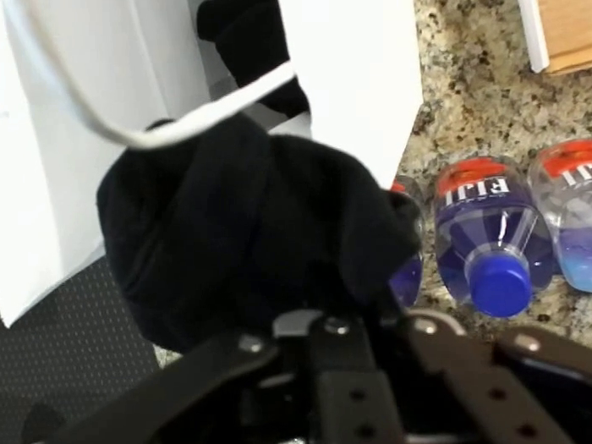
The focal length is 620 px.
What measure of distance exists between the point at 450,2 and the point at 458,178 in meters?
0.128

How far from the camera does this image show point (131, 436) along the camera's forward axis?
0.301 feet

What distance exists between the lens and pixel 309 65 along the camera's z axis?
19.5 cm

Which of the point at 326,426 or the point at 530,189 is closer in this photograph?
the point at 326,426

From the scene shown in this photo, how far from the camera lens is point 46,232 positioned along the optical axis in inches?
8.57

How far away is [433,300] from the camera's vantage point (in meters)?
0.420

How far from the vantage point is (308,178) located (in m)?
0.152

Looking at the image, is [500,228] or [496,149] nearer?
[500,228]

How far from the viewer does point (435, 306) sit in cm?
42.2

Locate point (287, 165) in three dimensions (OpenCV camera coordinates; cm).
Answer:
(-0.2, -1.4, 15.3)

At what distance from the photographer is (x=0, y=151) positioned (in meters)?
0.202

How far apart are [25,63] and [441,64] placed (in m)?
0.335

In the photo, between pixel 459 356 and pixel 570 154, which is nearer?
pixel 459 356

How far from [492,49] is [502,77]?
0.022 m

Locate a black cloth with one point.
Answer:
(243, 238)

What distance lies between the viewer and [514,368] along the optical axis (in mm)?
123

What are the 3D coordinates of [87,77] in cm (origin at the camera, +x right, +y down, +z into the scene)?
(-9.5, -6.6, 27.7)

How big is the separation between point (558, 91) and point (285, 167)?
376 mm
